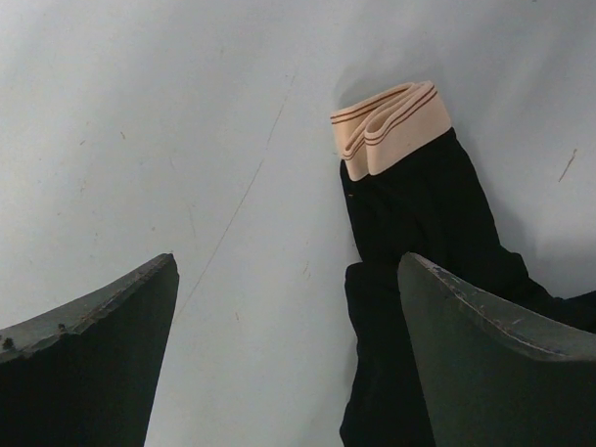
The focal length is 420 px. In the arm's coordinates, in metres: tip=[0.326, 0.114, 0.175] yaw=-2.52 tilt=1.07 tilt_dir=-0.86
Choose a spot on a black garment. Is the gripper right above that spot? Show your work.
Black garment: at (416, 206)
Going straight down, the gripper lands at: (324, 277)
Gap right in the image ≈ 0.063 m
Gap up in the image ≈ 0.043 m
Image right, in the arm's axes = (cos(yaw), sin(yaw)) = (cos(-2.52), sin(-2.52)) = (-0.813, -0.582)
Image up, in the arm's axes = (-sin(yaw), cos(yaw)) = (0.582, -0.813)
Move = gap right × image right + gap up × image up = 0.063 × (-0.813, -0.582) + 0.043 × (0.582, -0.813) = (-0.026, -0.072) m
Target = tip + move = (0.326, 0.114) + (-0.026, -0.072) = (0.300, 0.042) m
Distance to move = √((-0.026)² + (-0.072)²) = 0.077 m
Lined up (within 0.02 m)? 0.077 ≥ 0.02, so no
